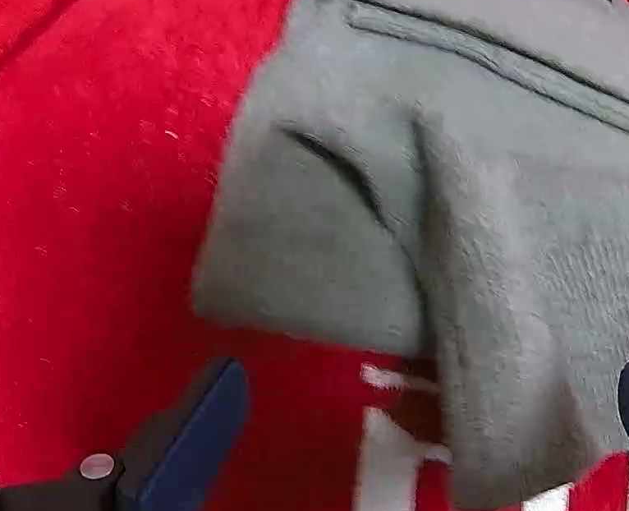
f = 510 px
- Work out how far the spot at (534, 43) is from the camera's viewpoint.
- About 8.6 in.
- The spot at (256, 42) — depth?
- About 8.3 in.
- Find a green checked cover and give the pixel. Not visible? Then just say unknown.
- unknown
